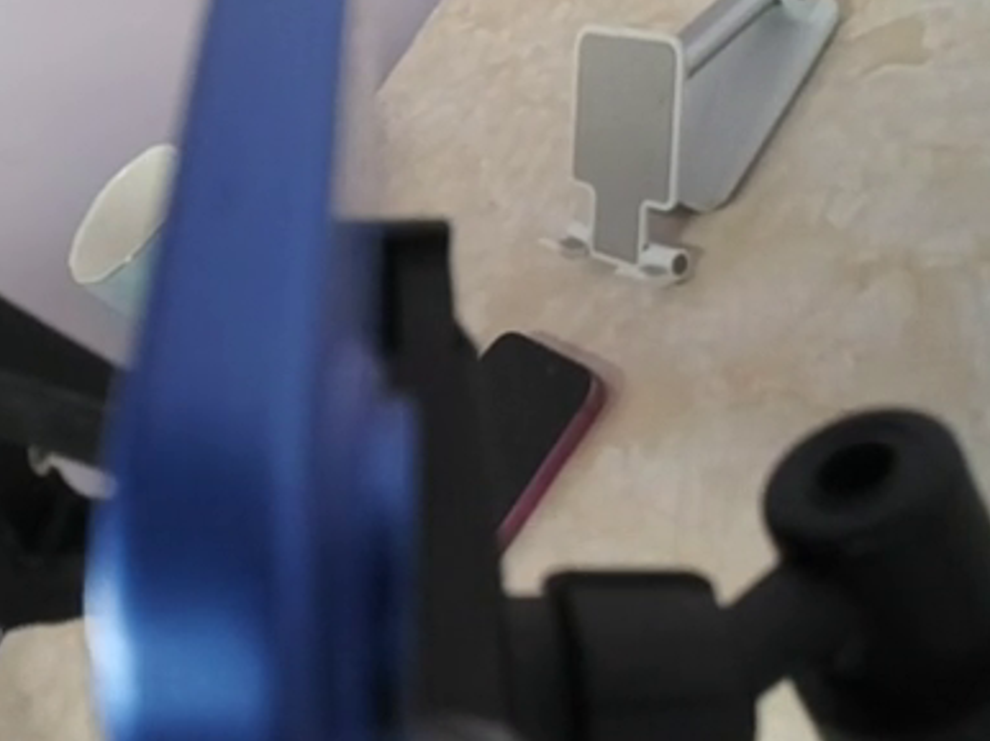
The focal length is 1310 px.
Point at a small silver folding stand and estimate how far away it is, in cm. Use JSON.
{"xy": [747, 49], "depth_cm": 54.4}
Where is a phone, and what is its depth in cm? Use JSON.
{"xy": [542, 396], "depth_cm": 51.3}
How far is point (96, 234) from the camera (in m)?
0.660
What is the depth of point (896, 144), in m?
0.464
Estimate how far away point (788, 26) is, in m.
0.526
